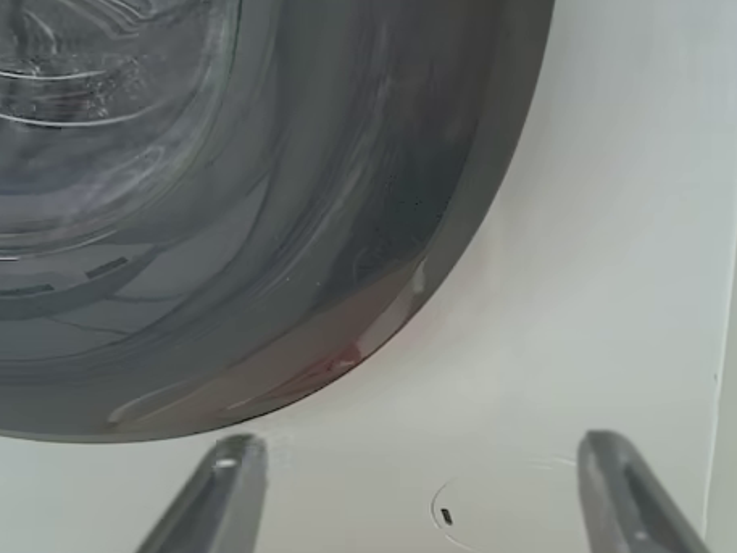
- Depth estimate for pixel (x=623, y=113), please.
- 31.0 cm
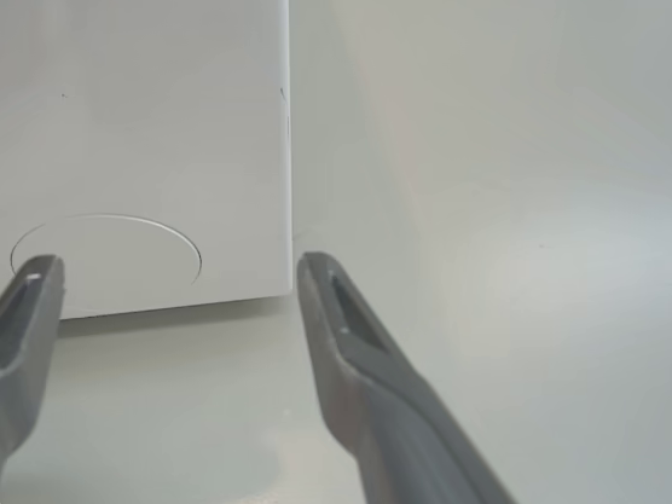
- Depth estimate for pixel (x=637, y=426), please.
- 40.8 cm
